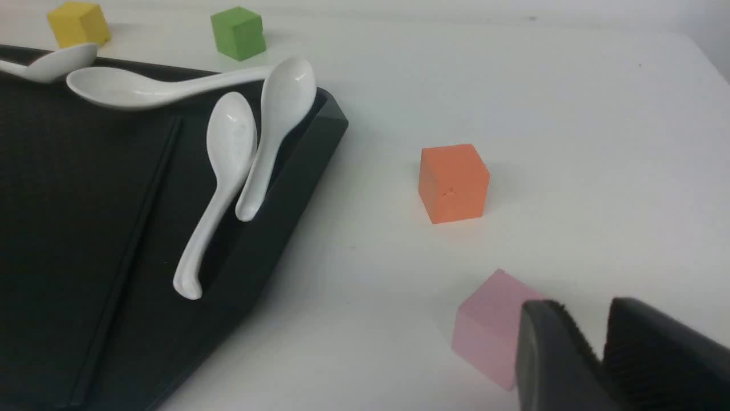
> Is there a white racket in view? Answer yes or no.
no
> Next, the distance between the spot at pixel [170, 310] and the spot at pixel [92, 232]. I need it in centimeters. A rough figure will do. Leave out the unit.
9
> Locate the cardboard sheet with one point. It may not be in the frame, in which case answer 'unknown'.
unknown
> camera to the pink block distance pls
I need it in centimeters. A rough figure will do. Leave out the unit. It may not be in the frame, in which case answer 'unknown'.
24
